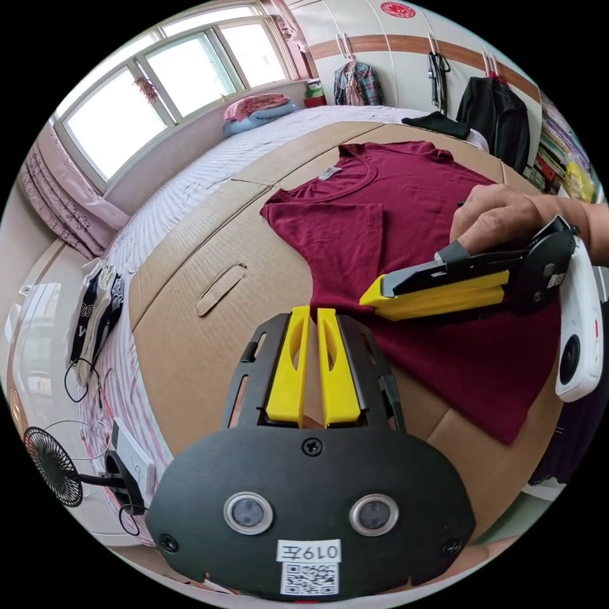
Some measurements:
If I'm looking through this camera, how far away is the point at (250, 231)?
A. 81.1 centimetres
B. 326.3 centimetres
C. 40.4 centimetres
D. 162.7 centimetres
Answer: C
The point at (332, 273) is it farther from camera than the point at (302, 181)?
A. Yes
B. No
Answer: B
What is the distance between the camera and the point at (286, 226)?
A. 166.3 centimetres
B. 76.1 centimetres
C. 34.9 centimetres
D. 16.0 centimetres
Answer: C
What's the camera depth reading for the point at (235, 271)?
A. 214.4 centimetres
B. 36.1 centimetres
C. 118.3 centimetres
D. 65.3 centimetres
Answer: B
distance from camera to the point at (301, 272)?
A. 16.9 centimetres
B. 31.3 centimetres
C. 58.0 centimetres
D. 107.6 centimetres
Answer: B
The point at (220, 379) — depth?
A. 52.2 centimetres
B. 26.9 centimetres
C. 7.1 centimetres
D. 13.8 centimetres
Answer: B
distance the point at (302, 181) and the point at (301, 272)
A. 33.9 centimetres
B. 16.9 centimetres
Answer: A
